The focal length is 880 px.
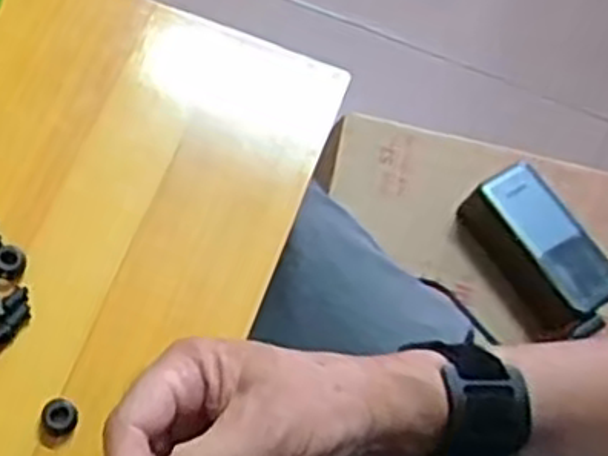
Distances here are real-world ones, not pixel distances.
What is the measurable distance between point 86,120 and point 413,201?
0.393 metres

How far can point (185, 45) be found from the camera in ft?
1.641

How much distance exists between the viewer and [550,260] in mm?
762

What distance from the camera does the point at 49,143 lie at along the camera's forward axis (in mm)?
470

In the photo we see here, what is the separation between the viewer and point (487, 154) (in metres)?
0.835

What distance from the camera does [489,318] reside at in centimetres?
77.6

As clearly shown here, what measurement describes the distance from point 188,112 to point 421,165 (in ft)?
1.204

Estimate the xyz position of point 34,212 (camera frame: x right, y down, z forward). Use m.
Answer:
(-0.144, -0.008, 0.452)

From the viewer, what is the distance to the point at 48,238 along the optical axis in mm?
449

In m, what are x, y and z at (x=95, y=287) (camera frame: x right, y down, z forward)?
(-0.110, 0.032, 0.450)

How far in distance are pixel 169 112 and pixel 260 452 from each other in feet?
0.708

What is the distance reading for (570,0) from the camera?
124.5 cm

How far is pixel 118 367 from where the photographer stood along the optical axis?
1.450 feet

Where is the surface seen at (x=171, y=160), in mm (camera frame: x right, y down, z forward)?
(-75, -37, 482)

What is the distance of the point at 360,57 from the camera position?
115.4 cm
